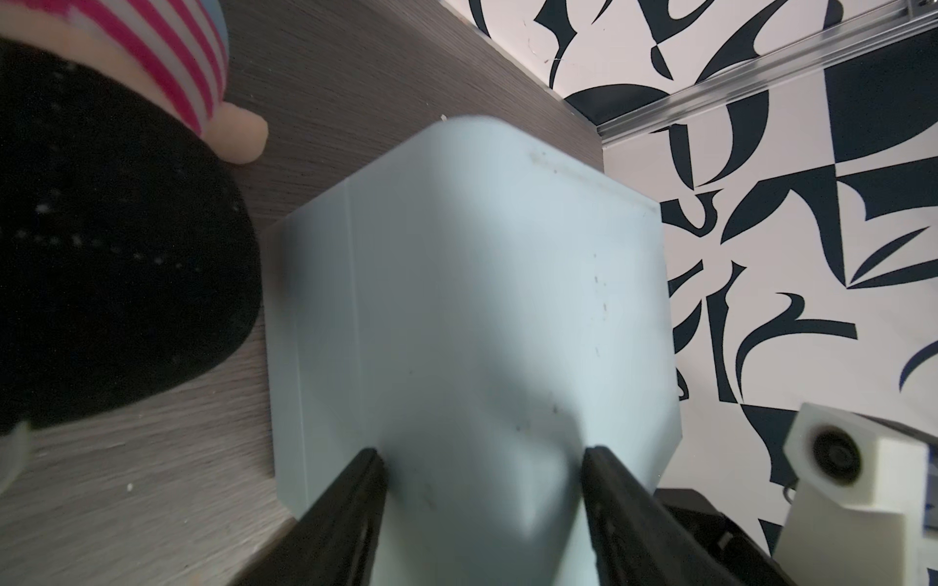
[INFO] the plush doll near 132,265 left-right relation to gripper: Left
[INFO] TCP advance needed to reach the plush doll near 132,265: 0.4 in
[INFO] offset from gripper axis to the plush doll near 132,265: 3.3 in left / 2.2 in up
